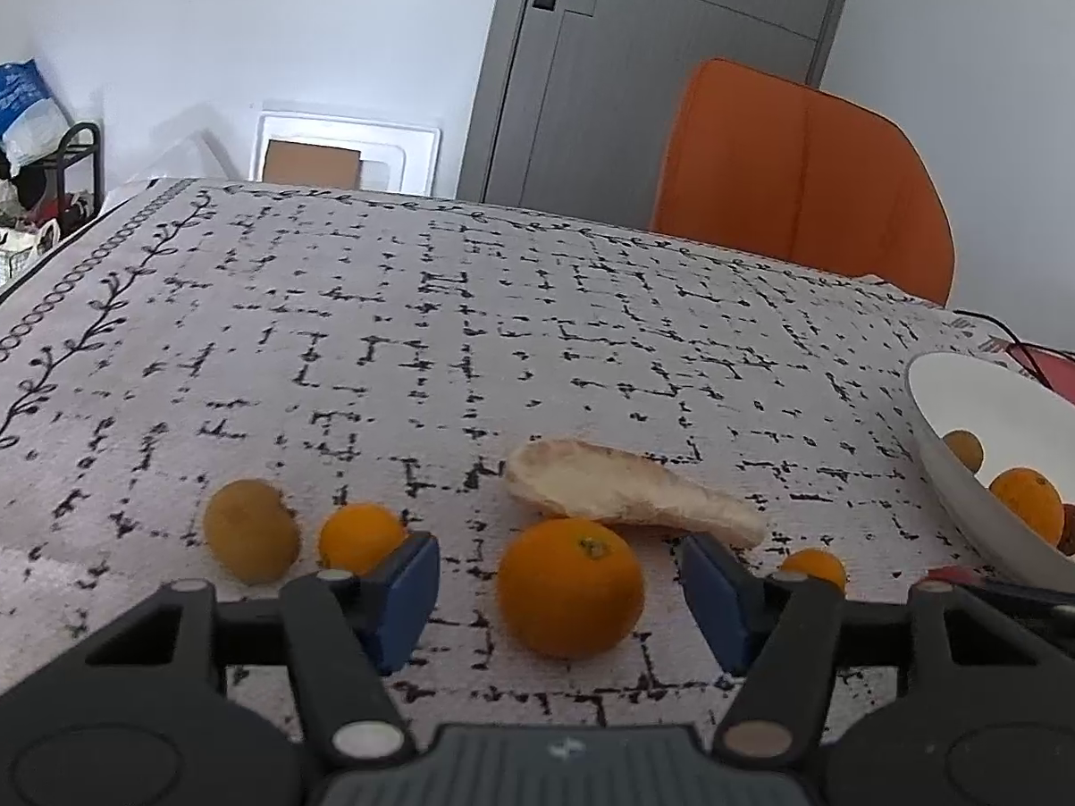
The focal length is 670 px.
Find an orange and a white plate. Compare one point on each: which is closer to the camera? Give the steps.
Orange: at (568, 579), depth ≈ 15.8 cm
White plate: at (1020, 422), depth ≈ 32.9 cm
Compare the depths: 15.8 < 32.9
Closer to the camera: orange
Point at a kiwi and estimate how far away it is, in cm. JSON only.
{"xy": [256, 539], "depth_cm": 15.4}
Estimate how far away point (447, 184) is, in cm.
160.9
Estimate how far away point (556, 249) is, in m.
0.419
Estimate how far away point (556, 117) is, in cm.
155.5
